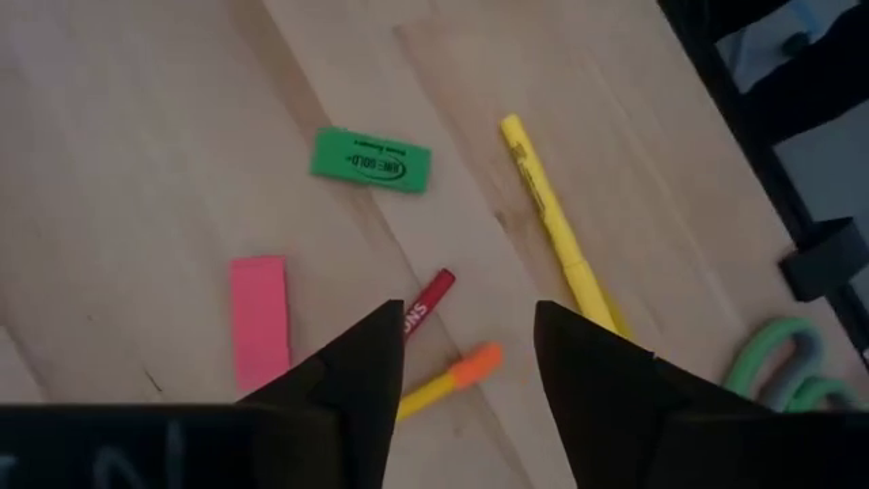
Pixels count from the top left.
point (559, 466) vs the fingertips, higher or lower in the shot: lower
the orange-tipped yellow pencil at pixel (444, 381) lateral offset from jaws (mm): 7 to the left
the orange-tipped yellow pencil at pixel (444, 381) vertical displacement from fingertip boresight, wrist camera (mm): 57 down
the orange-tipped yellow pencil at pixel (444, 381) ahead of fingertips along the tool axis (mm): 54
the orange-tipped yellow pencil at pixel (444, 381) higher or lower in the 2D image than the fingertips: lower
